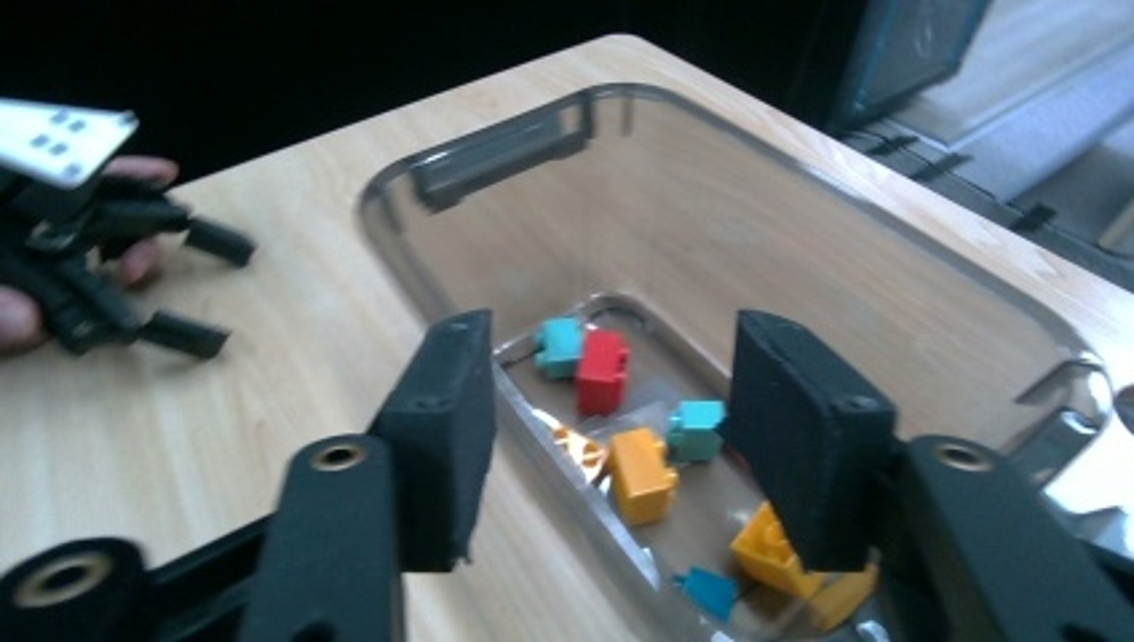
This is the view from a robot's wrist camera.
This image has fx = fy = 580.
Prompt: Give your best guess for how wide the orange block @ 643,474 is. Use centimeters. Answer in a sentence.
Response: The orange block @ 643,474 is approximately 3 cm in width.

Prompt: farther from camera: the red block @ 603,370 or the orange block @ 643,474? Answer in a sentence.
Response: For the red block @ 603,370 versus the orange block @ 643,474, the deeper object is the red block.

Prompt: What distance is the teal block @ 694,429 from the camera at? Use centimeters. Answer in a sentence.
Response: From the lens, the teal block @ 694,429 is about 27 cm away.

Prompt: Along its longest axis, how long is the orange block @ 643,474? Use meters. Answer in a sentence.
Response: The physical length of the orange block @ 643,474 comes to roughly 0.04 m.

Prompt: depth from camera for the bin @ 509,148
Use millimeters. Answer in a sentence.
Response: The depth of the bin @ 509,148 is 274 mm.

